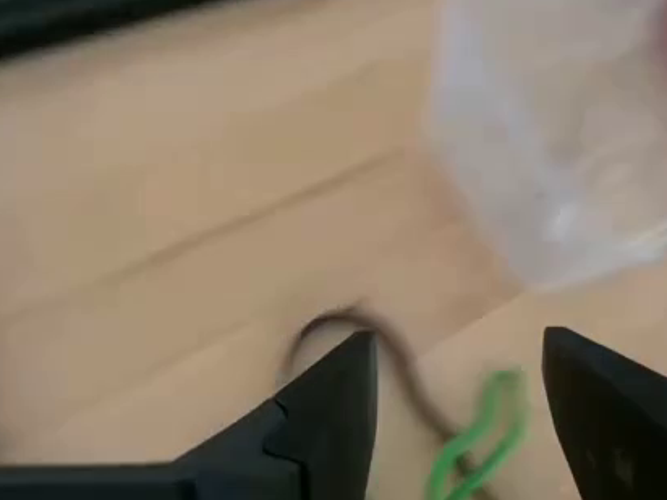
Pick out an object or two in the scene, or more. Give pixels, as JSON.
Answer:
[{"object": "black rubber band", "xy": [379, 353]}]

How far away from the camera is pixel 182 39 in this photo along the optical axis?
0.917ft

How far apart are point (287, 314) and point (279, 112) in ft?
0.34

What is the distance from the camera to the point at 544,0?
0.32m

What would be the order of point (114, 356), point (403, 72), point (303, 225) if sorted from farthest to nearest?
point (403, 72)
point (303, 225)
point (114, 356)

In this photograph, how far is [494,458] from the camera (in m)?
0.22

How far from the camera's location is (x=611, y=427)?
0.07 m

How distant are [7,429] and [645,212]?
30.9 centimetres

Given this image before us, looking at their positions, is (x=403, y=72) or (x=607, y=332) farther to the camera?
(x=403, y=72)

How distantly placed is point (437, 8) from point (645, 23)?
0.468 ft

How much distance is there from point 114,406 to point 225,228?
86 mm

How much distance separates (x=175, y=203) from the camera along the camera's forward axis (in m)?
0.25

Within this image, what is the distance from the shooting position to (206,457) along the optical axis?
60 mm

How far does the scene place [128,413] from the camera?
8.65 inches

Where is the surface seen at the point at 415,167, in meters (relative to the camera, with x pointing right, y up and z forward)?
(0.043, 0.043, 0.268)

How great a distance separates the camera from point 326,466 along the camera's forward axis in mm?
66

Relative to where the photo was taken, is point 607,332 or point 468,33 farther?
point 468,33

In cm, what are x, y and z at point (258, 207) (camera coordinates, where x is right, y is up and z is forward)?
(-3.4, 2.0, 25.3)
